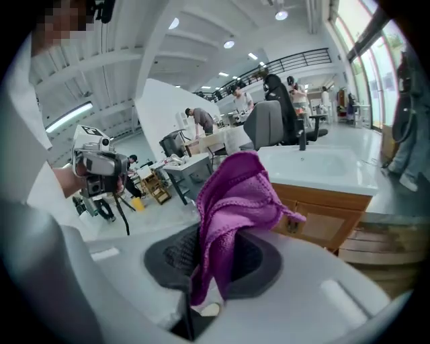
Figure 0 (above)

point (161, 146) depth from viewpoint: 2.7 m.
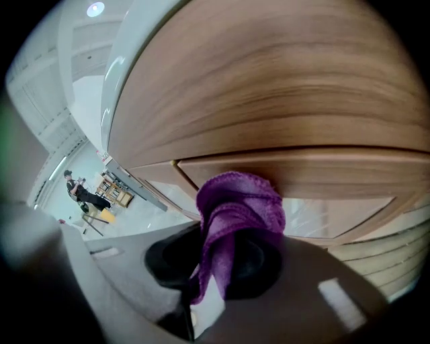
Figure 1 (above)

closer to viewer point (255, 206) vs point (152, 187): Point (255, 206).
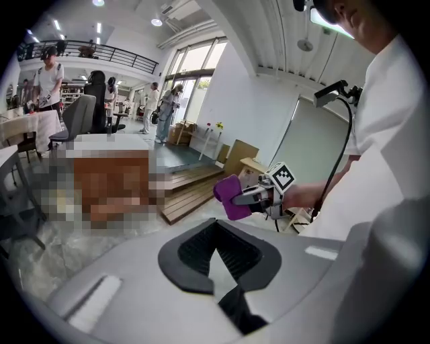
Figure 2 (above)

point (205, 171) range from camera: 2.2 m.
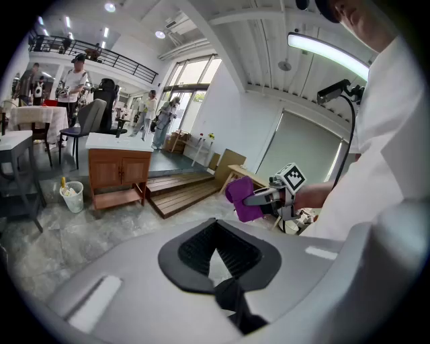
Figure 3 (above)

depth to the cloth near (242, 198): 0.3 m.
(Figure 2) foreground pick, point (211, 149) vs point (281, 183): Point (281, 183).
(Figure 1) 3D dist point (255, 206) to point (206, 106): 0.1 m.
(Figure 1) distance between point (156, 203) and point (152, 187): 0.8 m.
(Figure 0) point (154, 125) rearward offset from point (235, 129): 1.2 m.
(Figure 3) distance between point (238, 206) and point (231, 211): 1.8 m.
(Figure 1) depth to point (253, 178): 0.1 m.
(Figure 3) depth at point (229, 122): 2.8 m.
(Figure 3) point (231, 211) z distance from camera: 2.0 m.
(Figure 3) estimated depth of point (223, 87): 2.7 m.
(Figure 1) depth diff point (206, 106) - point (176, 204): -0.3 m.
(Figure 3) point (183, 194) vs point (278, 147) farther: Point (278, 147).
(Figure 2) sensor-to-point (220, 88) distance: 2.5 m.
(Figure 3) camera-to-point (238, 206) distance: 0.3 m.
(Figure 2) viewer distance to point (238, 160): 2.5 m.
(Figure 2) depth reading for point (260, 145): 2.2 m.
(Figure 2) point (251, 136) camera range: 2.3 m.
